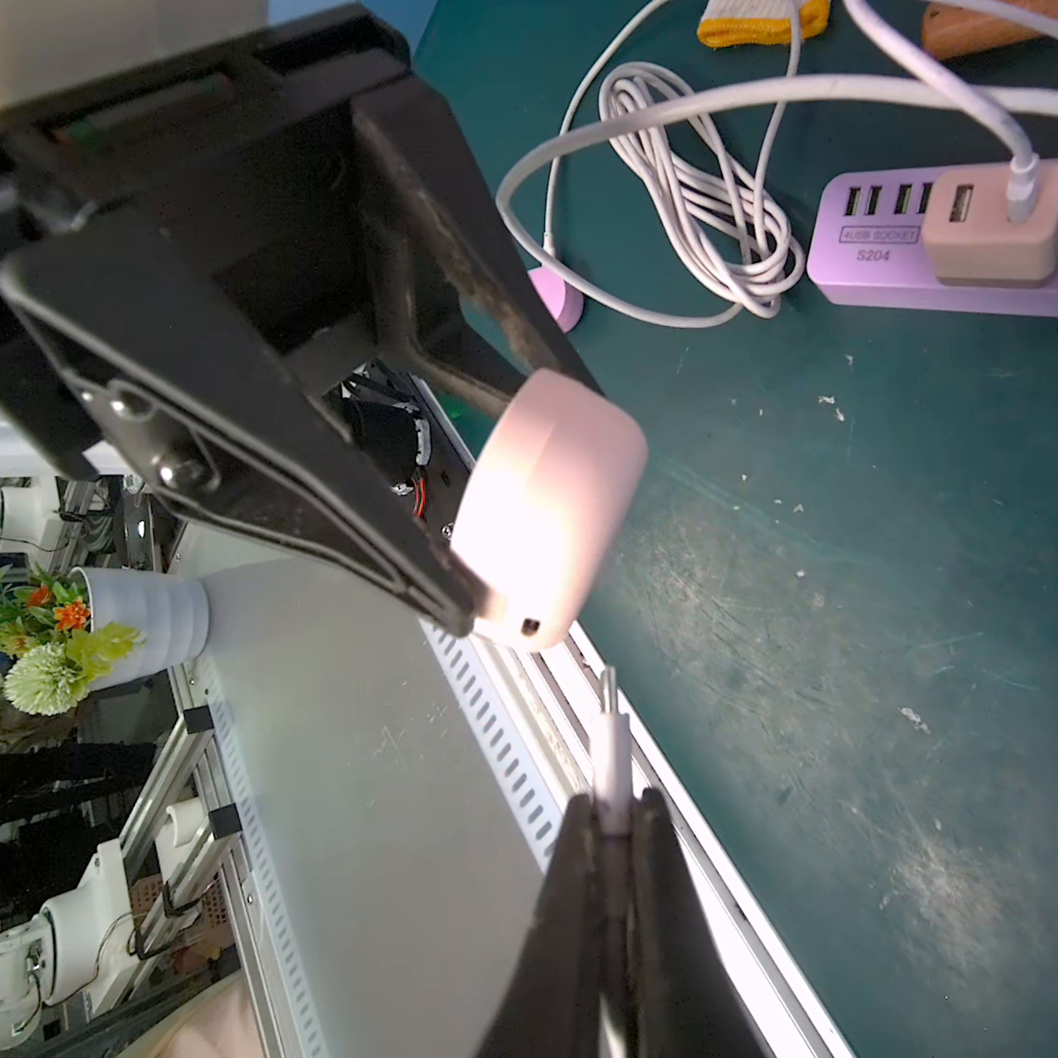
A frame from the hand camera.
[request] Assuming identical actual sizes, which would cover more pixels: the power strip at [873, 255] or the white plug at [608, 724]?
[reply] The white plug
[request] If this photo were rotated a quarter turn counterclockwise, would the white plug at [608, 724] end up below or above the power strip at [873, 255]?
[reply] Below
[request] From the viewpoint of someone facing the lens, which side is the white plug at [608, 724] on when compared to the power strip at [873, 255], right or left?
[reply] Right
